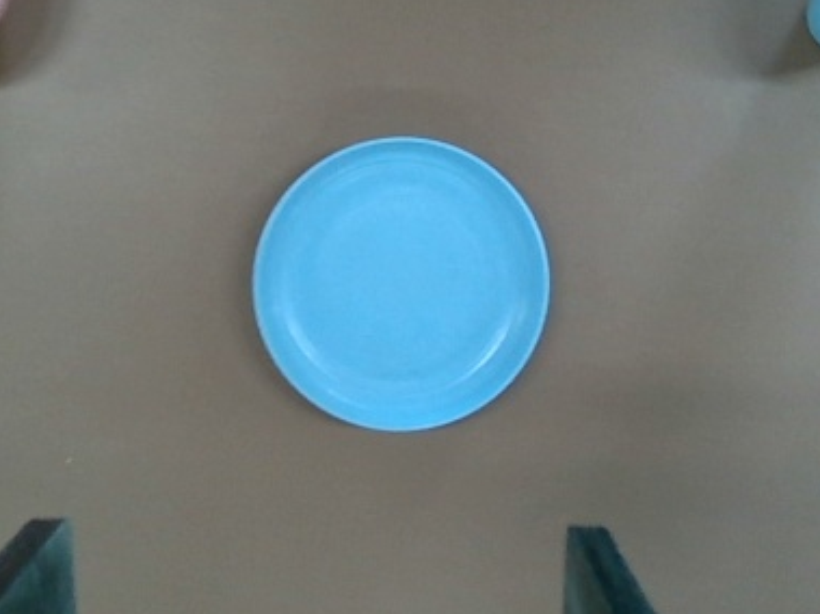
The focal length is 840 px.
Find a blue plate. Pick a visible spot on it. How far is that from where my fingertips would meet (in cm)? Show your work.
Where the fingertips would meet: at (327, 546), depth ~ 16.4 cm
Blue plate: at (403, 260), depth ~ 58.0 cm
Forward = object depth - fingertip depth = 58.0 - 16.4 = 41.6 cm
Right of the fingertips ~ 2.6 cm
Down from the fingertips ~ -4.7 cm
Total distance = sqrt(forward**2 + right**2 + down**2) = sqrt(41.6**2 + 2.6**2 + (-4.7)**2) = 41.9 cm
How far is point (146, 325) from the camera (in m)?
0.581
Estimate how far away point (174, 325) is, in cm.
58.2
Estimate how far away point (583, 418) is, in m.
0.594
